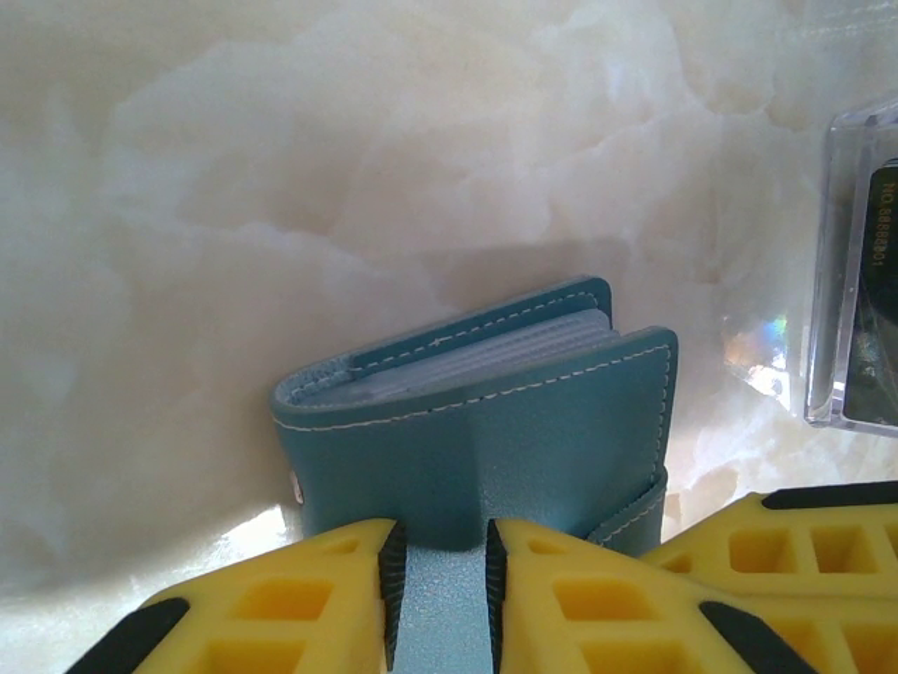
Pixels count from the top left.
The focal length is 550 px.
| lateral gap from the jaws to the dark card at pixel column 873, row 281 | right 13 cm |
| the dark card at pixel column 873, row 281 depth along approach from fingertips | 9 cm |
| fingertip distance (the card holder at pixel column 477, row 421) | 2 cm |
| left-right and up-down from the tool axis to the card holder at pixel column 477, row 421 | right 1 cm / up 2 cm |
